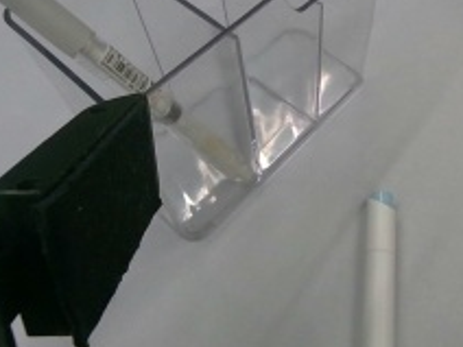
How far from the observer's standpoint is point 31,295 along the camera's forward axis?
0.077 metres

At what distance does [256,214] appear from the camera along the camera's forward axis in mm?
223

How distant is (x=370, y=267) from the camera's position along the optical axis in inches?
7.57

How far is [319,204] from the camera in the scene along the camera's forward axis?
0.220 m

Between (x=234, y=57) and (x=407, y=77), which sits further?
(x=407, y=77)

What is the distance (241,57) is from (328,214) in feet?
0.312

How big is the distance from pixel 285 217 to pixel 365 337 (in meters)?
0.064

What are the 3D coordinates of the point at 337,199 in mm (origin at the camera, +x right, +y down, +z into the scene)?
(50, 12, 220)

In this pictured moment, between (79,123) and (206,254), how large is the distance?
135mm

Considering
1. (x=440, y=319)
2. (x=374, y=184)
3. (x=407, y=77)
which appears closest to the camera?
(x=440, y=319)

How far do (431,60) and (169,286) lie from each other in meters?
0.181

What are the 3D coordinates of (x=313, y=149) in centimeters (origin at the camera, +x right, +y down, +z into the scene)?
(4.2, -1.2, 23.5)

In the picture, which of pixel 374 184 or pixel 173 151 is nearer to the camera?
pixel 173 151

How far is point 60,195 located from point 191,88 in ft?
0.259

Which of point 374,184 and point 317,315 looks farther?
point 374,184

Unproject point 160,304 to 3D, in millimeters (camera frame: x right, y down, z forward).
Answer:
(-28, 55, 211)

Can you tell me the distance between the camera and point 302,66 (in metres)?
0.188

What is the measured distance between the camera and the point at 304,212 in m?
0.219

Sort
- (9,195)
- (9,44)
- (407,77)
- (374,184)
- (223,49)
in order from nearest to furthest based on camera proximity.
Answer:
1. (9,195)
2. (223,49)
3. (374,184)
4. (407,77)
5. (9,44)

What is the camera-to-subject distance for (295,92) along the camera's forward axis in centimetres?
19.9

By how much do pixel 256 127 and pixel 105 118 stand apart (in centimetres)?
10.8

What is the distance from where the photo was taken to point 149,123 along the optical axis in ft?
0.332

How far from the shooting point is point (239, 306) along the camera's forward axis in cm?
20.4
